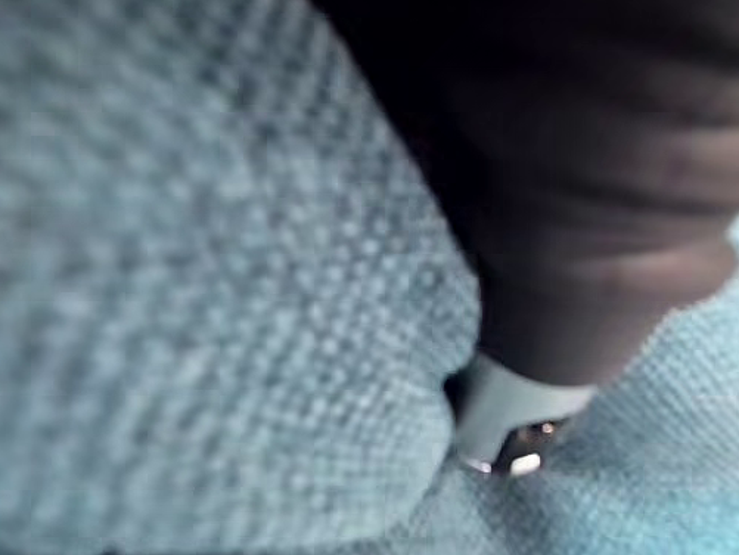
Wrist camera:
Prompt: How far into the scene is pixel <542, 490>, counting from the camera? I need it in millimeters.
Response: The distance between the camera and pixel <542, 490> comes out to 79 mm.

Prompt: Based on this photo, what's the distance between pixel <581, 445> and pixel <599, 548>? I need it in millimeters.
Response: In the real scene, pixel <581, 445> and pixel <599, 548> are separated by 17 mm, point to point.

Prompt: So how far away from us is pixel <403, 434> in this picture? I need it in millimeters.
Response: From the viewpoint of this photo, pixel <403, 434> is 61 mm away.

Prompt: Please report the distance between the lens and pixel <581, 445>. I need it in millimeters.
Response: Pixel <581, 445> has a depth from the camera of 81 mm.

